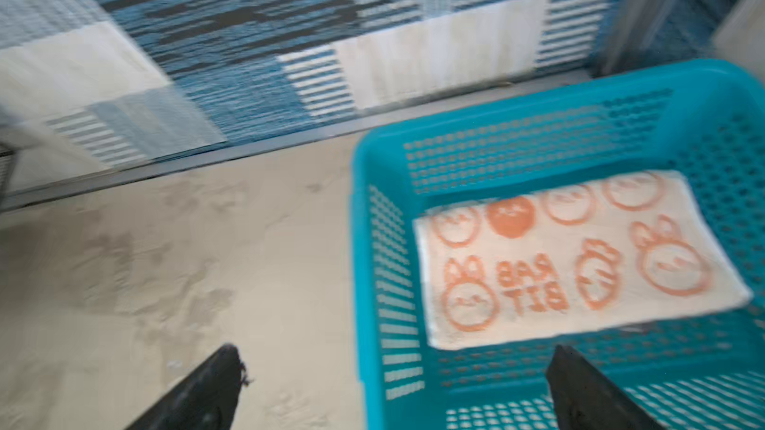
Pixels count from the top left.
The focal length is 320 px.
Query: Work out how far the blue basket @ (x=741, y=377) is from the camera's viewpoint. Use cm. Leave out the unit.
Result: 25.0
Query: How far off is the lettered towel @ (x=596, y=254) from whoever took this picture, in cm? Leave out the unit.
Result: 29.3
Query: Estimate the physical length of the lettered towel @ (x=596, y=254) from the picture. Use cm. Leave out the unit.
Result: 25.8
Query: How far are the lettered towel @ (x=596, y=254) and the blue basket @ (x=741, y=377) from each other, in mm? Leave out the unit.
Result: 128
